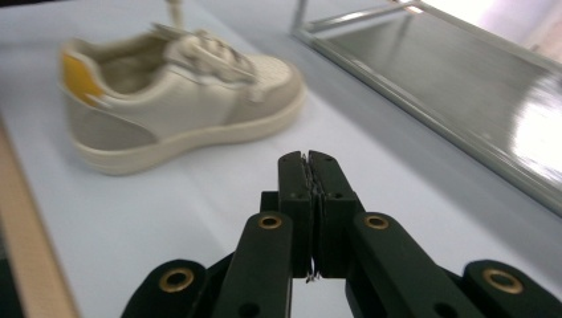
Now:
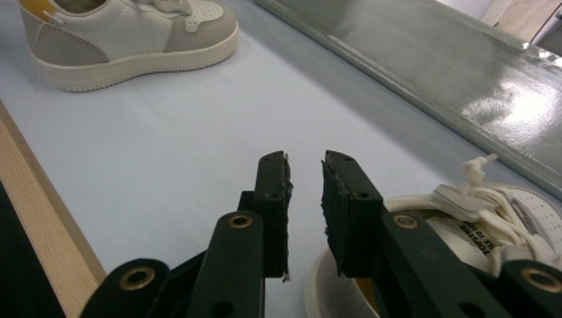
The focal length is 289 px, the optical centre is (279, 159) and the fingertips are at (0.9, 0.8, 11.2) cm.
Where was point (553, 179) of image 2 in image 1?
out of view
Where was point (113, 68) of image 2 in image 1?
[162, 148]
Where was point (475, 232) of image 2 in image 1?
out of view
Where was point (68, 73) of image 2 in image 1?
[112, 158]
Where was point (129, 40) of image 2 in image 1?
[184, 117]
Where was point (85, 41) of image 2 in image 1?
[133, 124]
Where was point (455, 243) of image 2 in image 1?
out of view
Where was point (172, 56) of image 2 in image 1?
[232, 129]
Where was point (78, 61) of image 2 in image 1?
[124, 145]
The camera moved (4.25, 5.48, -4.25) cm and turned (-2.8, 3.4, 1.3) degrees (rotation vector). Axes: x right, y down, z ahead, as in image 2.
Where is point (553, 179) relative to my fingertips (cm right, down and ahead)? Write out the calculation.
Match in image 1: out of view, so can't triangulate
Depth ≈ 22.6 cm
Right of the camera ≈ 21.6 cm
Down from the camera ≈ 1.6 cm
From the fingertips = (right, down, depth) - fingertips = (21.6, 1.6, 22.6) - (0.9, 0.8, 11.2) = (20.7, 0.8, 11.4) cm
Between the fingers? no
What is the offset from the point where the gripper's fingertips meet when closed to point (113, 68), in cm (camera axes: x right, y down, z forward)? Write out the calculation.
Match in image 1: (162, 148)
Lens distortion: small
Corrected for the turn = (162, 148) rotated by (2.8, -3.4, -1.3) degrees = (141, 136)
Shift in y = 136 - 68 = 68 px
Pixels from centre = 136 - 159 = -23 px
Depth = (focal length · move down - pixels from centre · move ahead) / shift = (289 · 5.48 - (-23) · (-4.25)) / 68 = (1583.72 - 97.75) / 68 = 1485.97 / 68 = 21.9 cm
Right of the camera ≈ -12.8 cm
Down from the camera ≈ -7.0 cm
From the fingertips = (right, down, depth) - fingertips = (-12.8, -7.0, 21.9) - (0.9, 0.8, 11.2) = (-13.7, -7.8, 10.7) cm
Between the fingers? no
